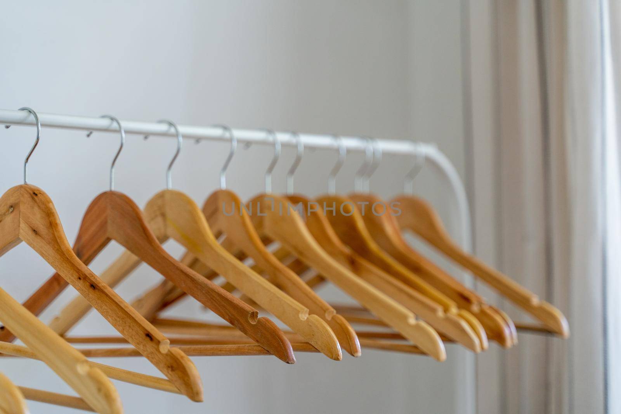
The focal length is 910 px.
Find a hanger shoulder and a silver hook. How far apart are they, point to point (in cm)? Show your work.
Hanger shoulder: at (98, 291), depth ≈ 77.3 cm
Silver hook: at (120, 148), depth ≈ 92.5 cm
Difference in the image plane ≈ 13.2 cm
Depth difference = 92.5 - 77.3 = 15.2 cm
Straight-line distance = √(difference in the image plane² + depth difference²) = √(13.2² + 15.2²) = 20.1 cm
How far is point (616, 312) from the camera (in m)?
1.105
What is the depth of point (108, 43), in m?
1.191
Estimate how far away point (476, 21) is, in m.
1.301
